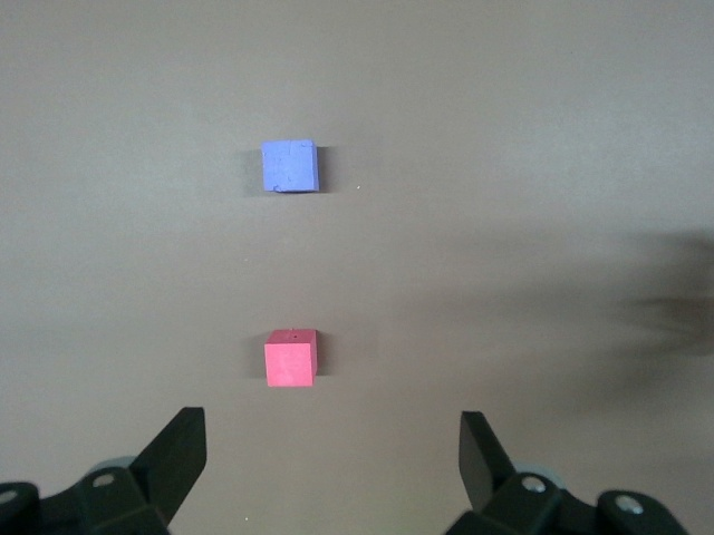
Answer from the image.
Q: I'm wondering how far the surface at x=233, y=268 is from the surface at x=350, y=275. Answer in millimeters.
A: 163
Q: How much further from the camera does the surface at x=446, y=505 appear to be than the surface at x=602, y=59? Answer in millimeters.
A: 107
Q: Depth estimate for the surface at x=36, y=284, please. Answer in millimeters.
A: 603
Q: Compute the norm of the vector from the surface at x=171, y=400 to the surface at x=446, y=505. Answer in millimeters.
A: 445
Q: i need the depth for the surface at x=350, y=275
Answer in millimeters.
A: 601
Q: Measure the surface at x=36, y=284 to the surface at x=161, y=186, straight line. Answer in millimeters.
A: 231
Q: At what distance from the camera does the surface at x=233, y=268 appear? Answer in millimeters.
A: 600
